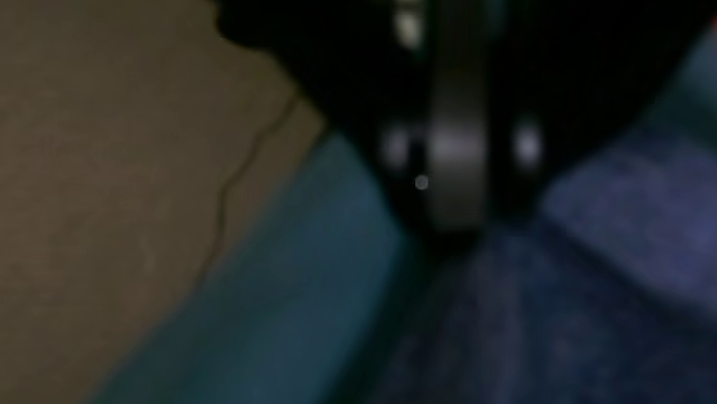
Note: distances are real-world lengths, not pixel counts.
Measure the point at (128,385) to the point at (24,389), straight line. 77.0 centimetres
Need the closer of the point at (121,343) and the point at (220,311) to the camera. The point at (220,311)
I'd like the distance from the camera to the point at (397,334). 10.9 centimetres
What's the camera's distance to the point at (355,216)? 11.4 centimetres
Please compute the straight-line distance between the point at (397,334) and the point at (355,216). 1.9 centimetres
which one is more distant the point at (24,389) or the point at (128,385) The point at (24,389)
From the camera, how far is the point at (230,76)? 100.5 centimetres
What's the 3D distance the point at (220,311) to the point at (121,343)? 78.7 centimetres
